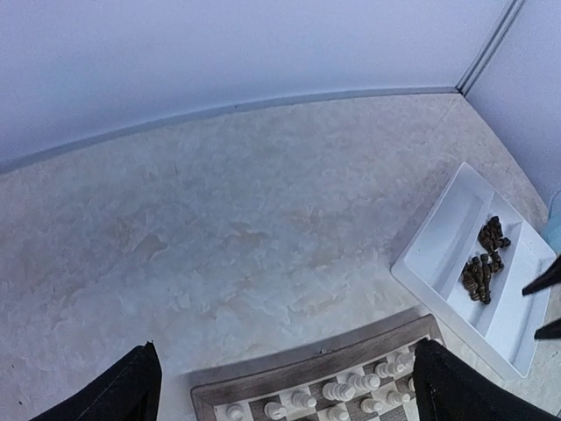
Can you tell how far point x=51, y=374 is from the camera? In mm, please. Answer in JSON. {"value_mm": 241}
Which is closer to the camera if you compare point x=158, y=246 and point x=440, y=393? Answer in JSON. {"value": "point x=440, y=393"}
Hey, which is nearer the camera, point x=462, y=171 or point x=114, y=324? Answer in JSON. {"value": "point x=114, y=324"}
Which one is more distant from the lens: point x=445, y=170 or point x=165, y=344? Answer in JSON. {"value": "point x=445, y=170"}
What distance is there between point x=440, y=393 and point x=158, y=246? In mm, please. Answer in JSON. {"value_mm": 334}
